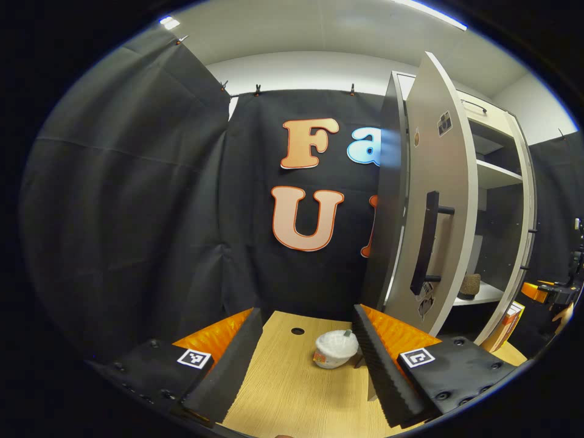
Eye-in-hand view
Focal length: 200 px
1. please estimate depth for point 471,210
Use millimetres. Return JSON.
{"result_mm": 148}
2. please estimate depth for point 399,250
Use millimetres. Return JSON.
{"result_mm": 395}
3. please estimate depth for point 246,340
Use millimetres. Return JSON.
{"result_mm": 98}
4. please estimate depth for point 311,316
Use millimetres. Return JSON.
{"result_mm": 855}
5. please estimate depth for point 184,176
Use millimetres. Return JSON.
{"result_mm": 671}
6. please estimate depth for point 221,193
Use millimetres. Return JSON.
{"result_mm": 873}
